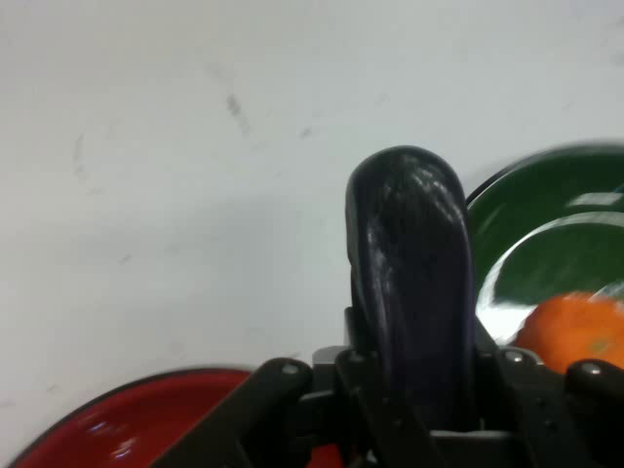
[request] Is the spot at pixel <453, 304> less than 8.3 centimetres away from where the picture was taken?
[reply] No
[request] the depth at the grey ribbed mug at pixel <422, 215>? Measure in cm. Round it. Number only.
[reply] No grey ribbed mug in this image
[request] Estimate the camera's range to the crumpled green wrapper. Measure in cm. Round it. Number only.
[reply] No crumpled green wrapper visible
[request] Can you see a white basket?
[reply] No
